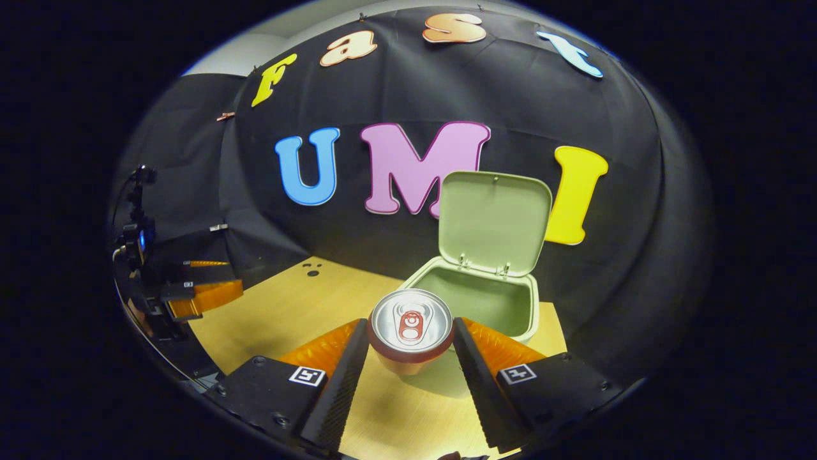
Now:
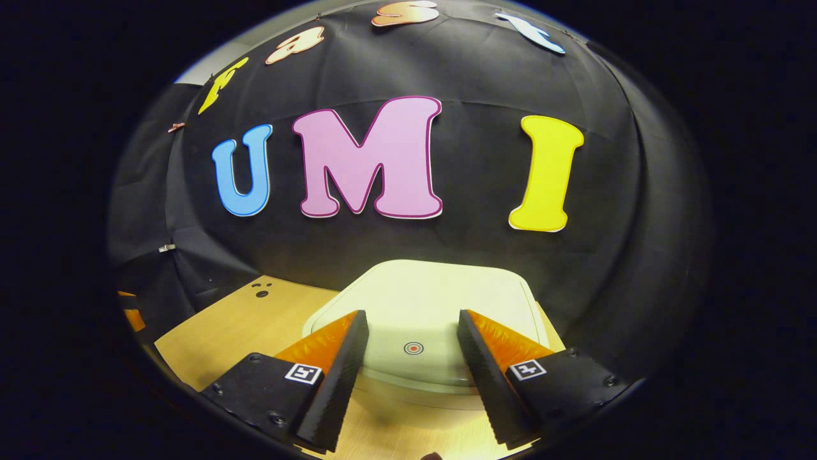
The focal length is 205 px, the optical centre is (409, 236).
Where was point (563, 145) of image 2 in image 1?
[588, 173]
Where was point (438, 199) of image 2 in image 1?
hidden
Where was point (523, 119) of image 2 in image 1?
[557, 149]
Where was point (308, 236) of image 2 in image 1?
[366, 227]
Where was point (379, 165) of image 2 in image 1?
[436, 177]
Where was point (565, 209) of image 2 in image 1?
[583, 227]
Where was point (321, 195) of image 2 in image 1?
[384, 196]
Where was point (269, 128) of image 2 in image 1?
[337, 131]
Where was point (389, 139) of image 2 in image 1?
[446, 157]
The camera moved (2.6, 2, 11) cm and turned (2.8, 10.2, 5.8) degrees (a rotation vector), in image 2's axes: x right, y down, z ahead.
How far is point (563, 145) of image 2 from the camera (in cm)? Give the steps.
Match in image 1: (588, 173)
Lens distortion: too large to triangulate
Depth by eye ~ 29.2 cm
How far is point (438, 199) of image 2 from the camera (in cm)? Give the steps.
Match in image 1: hidden, so can't triangulate
Depth by eye ~ 40.7 cm
